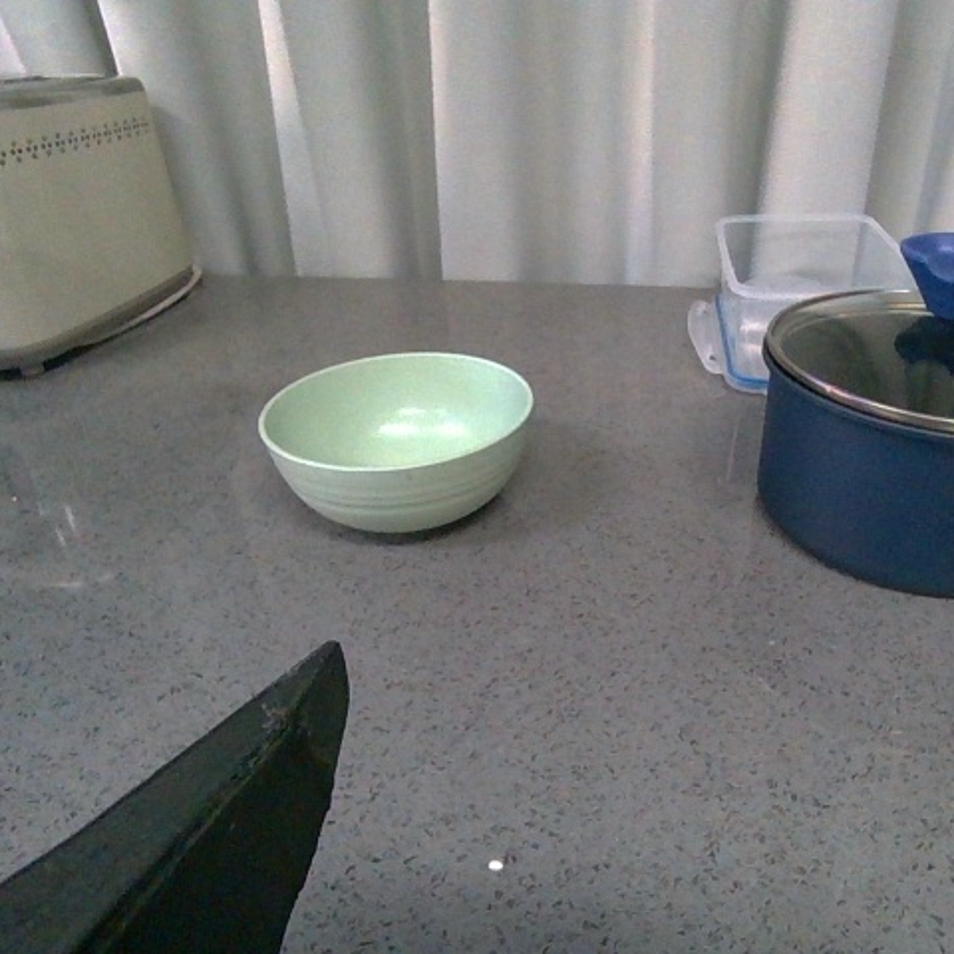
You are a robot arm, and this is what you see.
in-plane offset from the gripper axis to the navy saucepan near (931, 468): right 12.7 cm, down 8.3 cm
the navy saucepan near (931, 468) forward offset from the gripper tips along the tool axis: 20.3 cm
